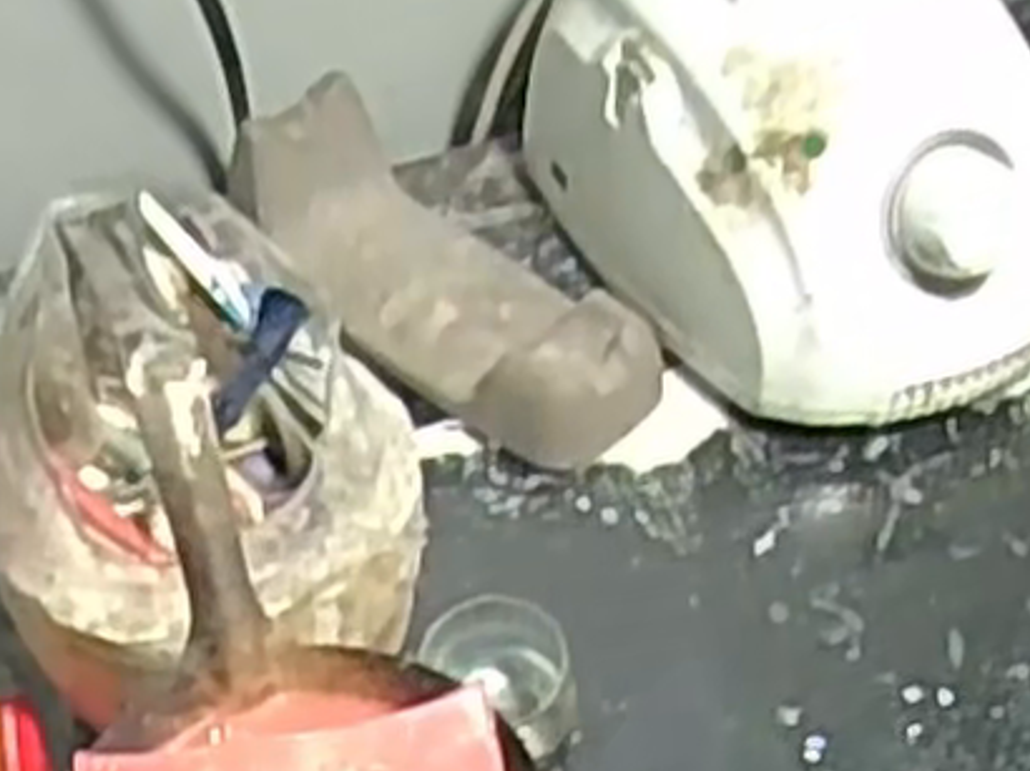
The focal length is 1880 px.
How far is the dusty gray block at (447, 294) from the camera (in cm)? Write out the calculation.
Endpoints: (246, 121), (628, 435)
Real size ~ 12.8 cm
Apparent size = sqrt((628 - 246)**2 + (435 - 121)**2) = 494 px
Depth = focal length * real size / apparent size = 1880 * 12.8 / 494 = 48.7 cm
